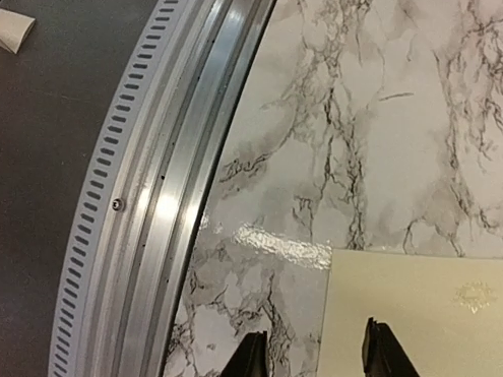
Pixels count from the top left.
Working right-to-left across the frame, which of the metal rail @ (186, 193) and the small gold emblem @ (475, 294) gets handled last, the small gold emblem @ (475, 294) or the metal rail @ (186, 193)?
A: the small gold emblem
B: the metal rail
B
If the image were rotated 90 degrees clockwise, would the metal rail @ (186, 193) be below or above the small gold emblem @ (475, 294)?
A: above
B: below
A
